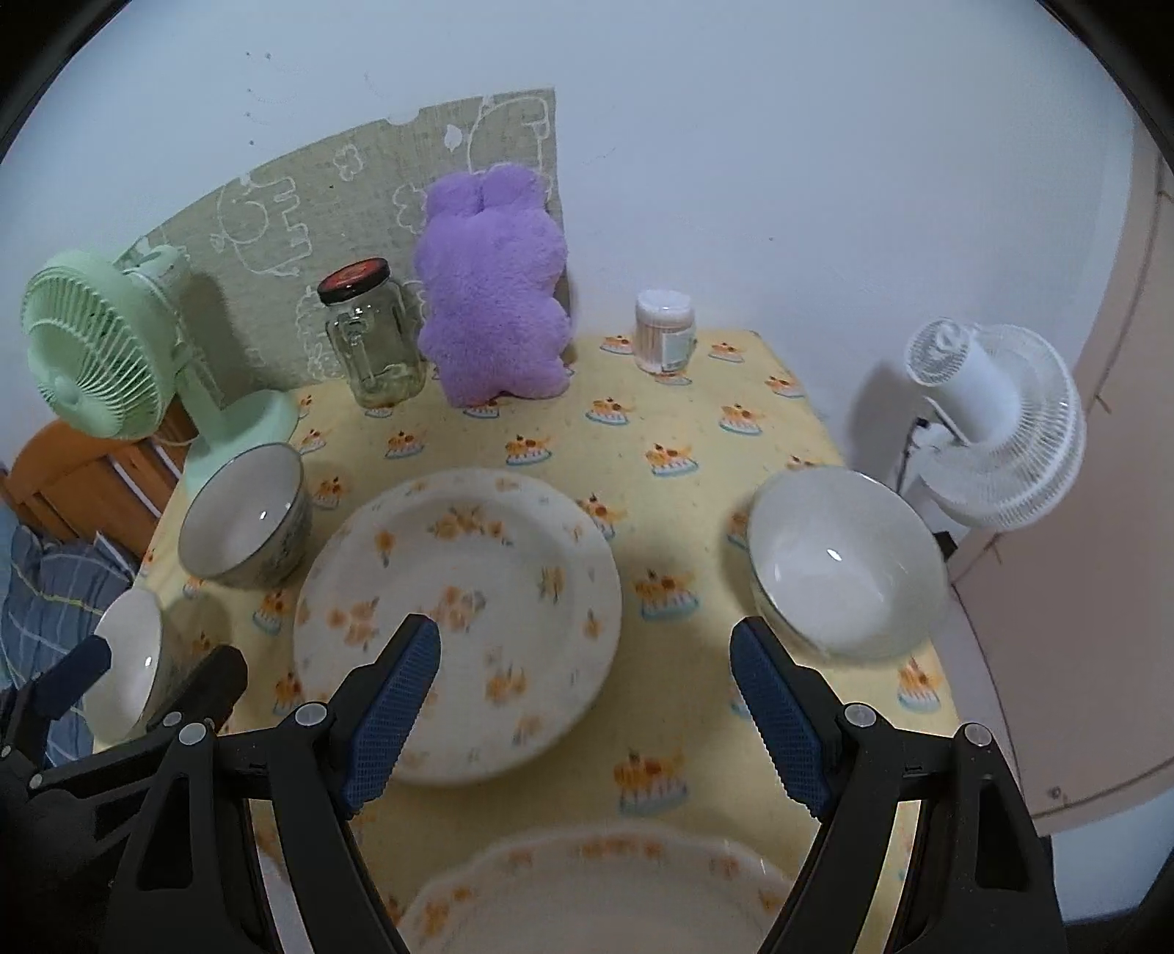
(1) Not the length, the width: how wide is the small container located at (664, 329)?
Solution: To fit around the small container located at (664, 329), the fingers should spread 5.7 cm.
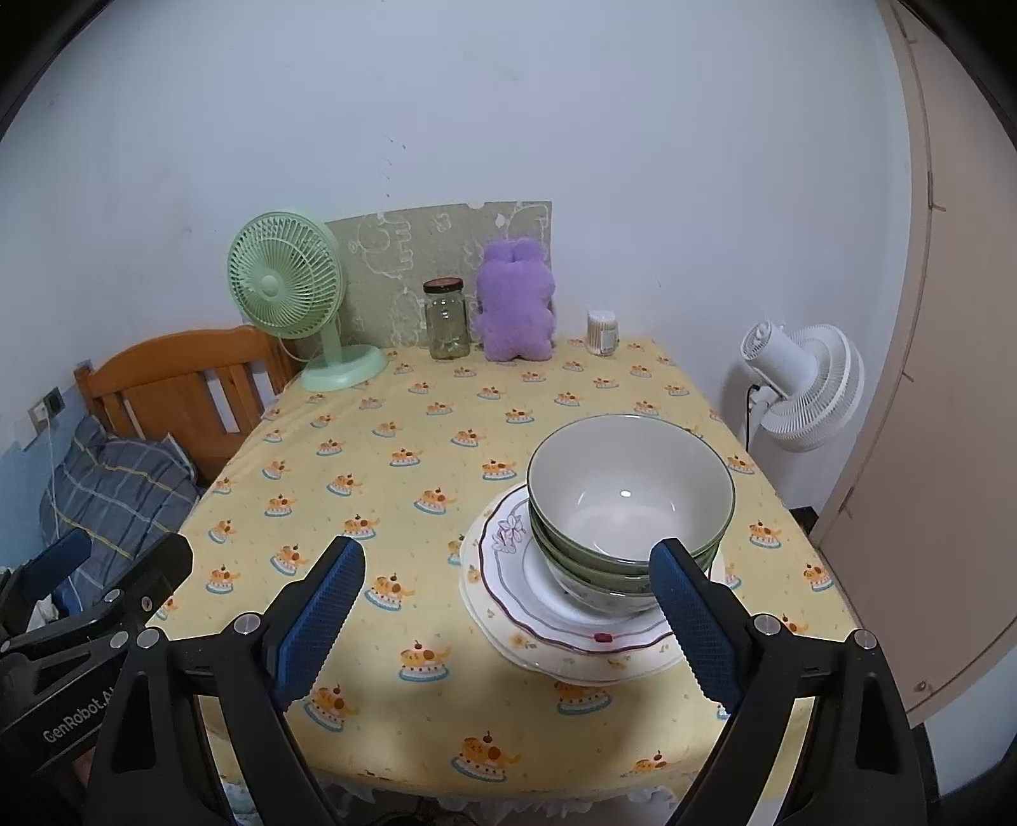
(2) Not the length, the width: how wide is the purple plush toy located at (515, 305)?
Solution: To fit around the purple plush toy located at (515, 305), the fingers should spread 12.9 cm.
